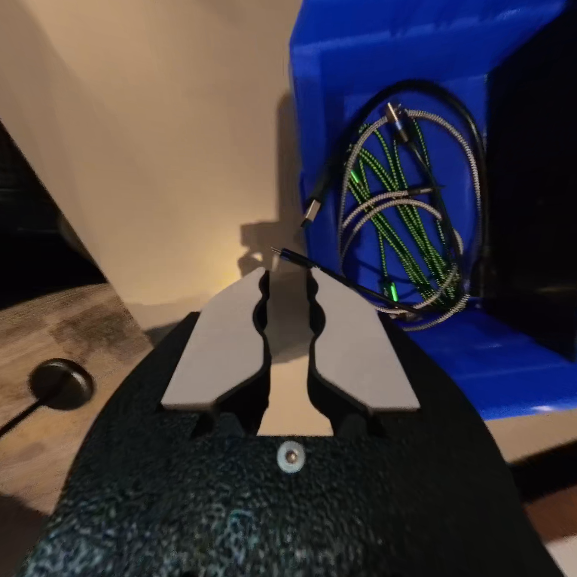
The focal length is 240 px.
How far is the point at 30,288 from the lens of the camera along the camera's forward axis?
10.81 inches

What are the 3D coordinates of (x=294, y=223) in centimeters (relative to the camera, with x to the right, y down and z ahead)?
(0.5, -5.4, 20.1)

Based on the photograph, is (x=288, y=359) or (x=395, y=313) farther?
(x=288, y=359)

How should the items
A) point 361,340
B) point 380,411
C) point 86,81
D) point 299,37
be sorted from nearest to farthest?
point 380,411
point 361,340
point 299,37
point 86,81

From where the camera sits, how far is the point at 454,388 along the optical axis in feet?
0.22

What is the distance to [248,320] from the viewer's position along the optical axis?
0.297ft

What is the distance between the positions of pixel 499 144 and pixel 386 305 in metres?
0.14

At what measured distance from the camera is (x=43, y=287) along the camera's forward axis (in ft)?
0.94

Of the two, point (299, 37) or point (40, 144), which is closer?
point (299, 37)

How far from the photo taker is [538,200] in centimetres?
15.4

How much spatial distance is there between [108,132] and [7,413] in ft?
5.26

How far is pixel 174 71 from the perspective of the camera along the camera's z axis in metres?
0.17

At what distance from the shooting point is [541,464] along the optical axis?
0.28 metres

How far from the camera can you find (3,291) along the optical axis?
9.92 inches

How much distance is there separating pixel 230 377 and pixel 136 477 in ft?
0.09

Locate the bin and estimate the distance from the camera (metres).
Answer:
(358, 78), 0.157 metres

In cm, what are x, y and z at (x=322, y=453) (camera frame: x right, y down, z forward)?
(0.7, 3.4, 5.0)

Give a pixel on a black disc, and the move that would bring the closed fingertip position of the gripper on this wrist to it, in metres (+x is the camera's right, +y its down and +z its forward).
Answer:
(61, 384), offset (-0.935, 0.403, 0.851)

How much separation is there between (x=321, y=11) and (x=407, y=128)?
9.9 centimetres
